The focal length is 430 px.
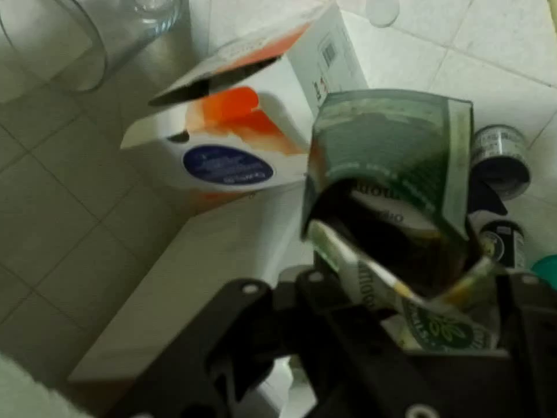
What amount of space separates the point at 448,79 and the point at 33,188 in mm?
448

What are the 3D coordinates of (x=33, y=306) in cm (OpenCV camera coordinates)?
(-25.8, 10.3, 47.5)

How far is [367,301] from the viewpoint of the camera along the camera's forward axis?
144 mm

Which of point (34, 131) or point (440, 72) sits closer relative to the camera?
point (440, 72)

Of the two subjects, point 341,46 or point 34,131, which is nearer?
point 341,46

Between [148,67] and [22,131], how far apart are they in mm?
158

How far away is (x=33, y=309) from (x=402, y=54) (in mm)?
452

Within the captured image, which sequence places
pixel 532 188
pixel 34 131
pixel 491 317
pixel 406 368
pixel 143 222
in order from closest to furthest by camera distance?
pixel 406 368, pixel 491 317, pixel 532 188, pixel 34 131, pixel 143 222

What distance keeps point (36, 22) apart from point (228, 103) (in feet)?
1.122

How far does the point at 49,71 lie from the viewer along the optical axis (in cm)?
49.8

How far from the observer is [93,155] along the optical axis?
0.554 metres

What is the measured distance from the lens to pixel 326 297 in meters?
0.114

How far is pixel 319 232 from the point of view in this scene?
0.484 ft

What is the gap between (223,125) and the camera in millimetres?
273

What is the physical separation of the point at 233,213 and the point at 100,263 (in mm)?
176

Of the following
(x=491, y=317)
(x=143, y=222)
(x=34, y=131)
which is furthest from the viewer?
(x=143, y=222)

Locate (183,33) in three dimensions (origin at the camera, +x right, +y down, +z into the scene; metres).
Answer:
(-0.094, -0.175, 0.435)

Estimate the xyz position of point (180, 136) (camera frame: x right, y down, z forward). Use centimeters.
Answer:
(-6.5, -4.8, 29.2)

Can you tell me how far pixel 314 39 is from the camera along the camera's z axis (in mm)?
310

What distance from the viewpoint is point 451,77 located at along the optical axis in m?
0.365

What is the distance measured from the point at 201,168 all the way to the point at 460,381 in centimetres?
26.8

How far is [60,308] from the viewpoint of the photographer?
49.5 centimetres

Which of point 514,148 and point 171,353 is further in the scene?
point 514,148
